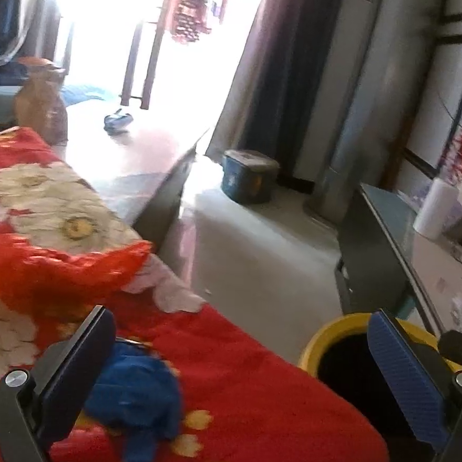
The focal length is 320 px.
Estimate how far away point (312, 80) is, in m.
1.84
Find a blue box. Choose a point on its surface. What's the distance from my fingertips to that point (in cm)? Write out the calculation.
Where the fingertips would meet: at (242, 307), depth ≈ 13.1 cm
Blue box: at (249, 173), depth ≈ 180.0 cm
Ahead = object depth - fingertip depth = 180.0 - 13.1 = 166.9 cm
Right of the fingertips ≈ 4.1 cm
Down from the fingertips ≈ -31.8 cm
Total distance = √(ahead² + right² + down²) = √(166.9² + 4.1² + (-31.8)²) = 170.0 cm
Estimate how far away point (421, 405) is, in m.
0.06
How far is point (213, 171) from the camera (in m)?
2.19
